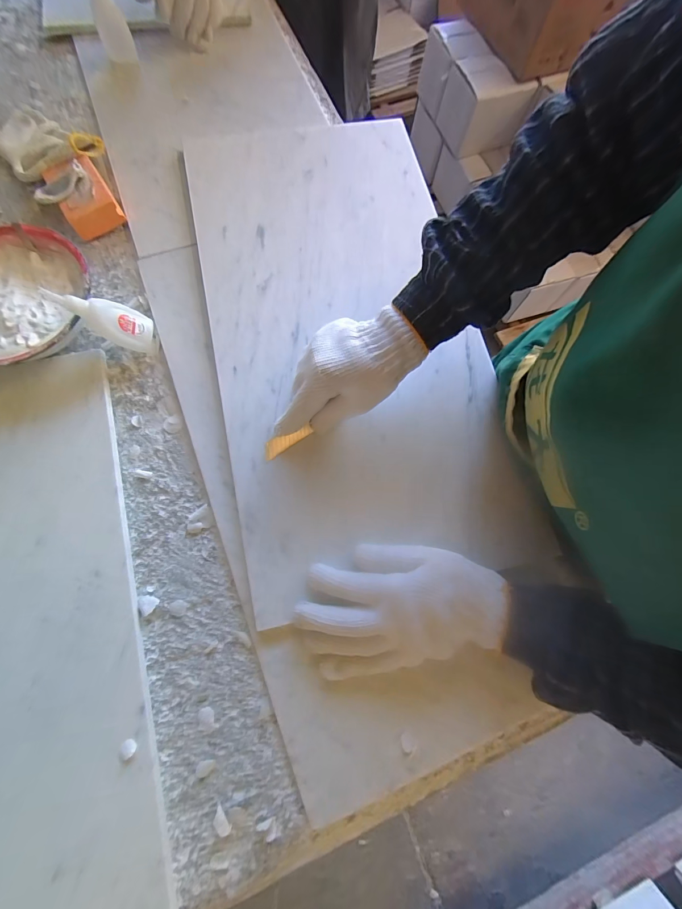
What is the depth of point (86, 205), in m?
0.414
